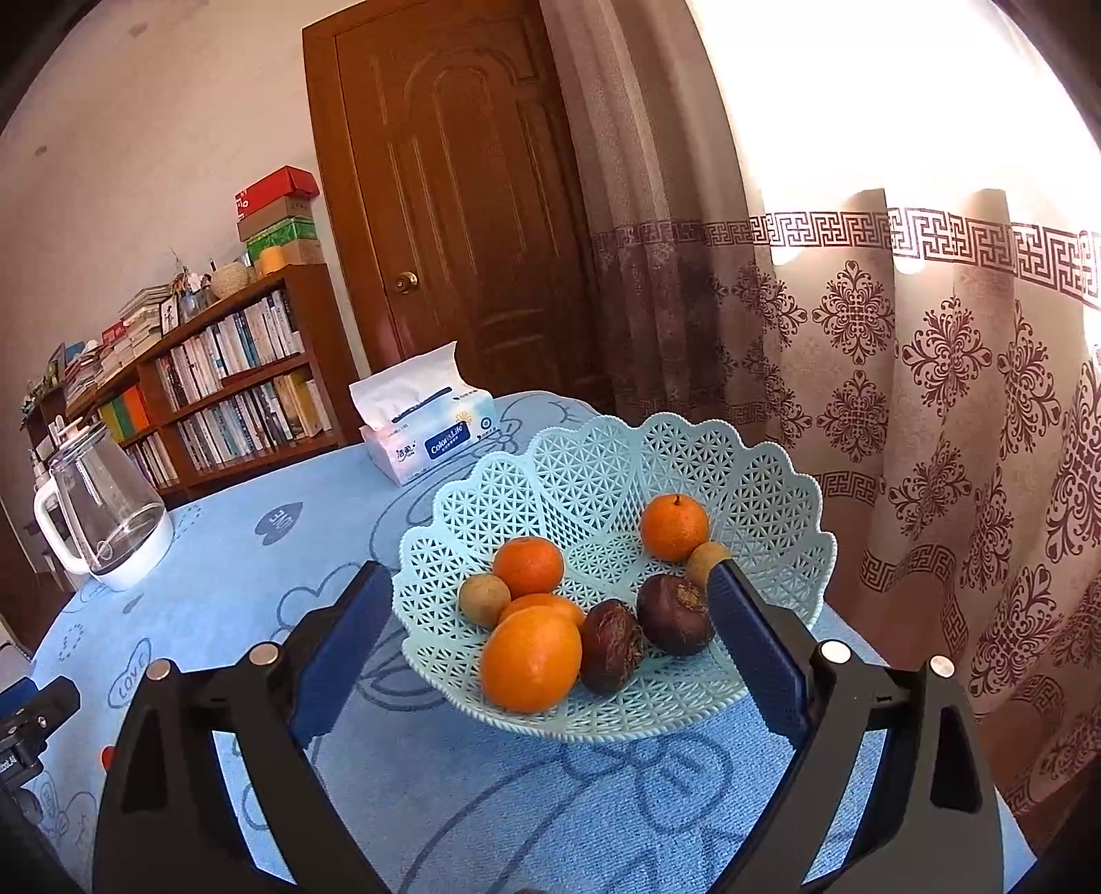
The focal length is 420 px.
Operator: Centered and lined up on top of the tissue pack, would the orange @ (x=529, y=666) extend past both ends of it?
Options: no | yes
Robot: no
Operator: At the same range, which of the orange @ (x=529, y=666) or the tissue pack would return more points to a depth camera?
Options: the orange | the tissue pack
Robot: the tissue pack
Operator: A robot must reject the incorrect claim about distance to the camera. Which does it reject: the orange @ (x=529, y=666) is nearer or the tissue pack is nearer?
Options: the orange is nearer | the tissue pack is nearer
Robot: the tissue pack is nearer
